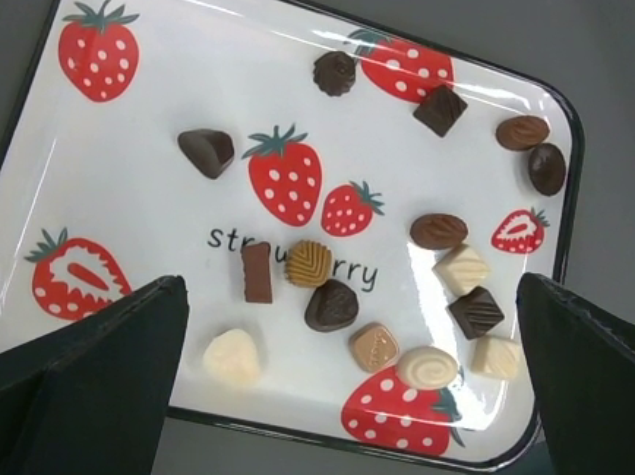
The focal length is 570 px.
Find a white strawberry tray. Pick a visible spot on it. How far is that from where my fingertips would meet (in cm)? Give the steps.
Where the fingertips would meet: pixel (350, 289), depth ≈ 14.9 cm
White strawberry tray: pixel (164, 84), depth ≈ 35.1 cm
Ahead = object depth − fingertip depth = 35.1 − 14.9 = 20.2 cm
Right of the fingertips ≈ -11.3 cm
Down from the fingertips ≈ -10.0 cm
Total distance = √(ahead² + right² + down²) = √(20.2² + (-11.3)² + (-10.0)²) = 25.2 cm
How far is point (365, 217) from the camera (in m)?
0.369
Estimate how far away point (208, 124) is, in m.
0.354
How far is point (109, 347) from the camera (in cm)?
10.3
